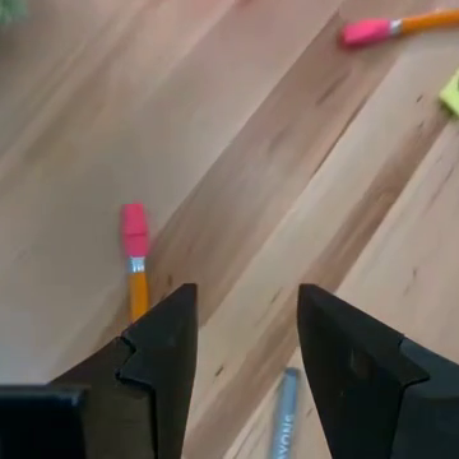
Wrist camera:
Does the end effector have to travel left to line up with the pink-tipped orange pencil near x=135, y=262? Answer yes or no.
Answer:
Yes
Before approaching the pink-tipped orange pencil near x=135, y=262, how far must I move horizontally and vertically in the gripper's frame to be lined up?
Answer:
Left: 0.048 m and down: 0.022 m
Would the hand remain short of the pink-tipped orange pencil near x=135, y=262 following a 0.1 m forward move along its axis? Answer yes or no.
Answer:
No
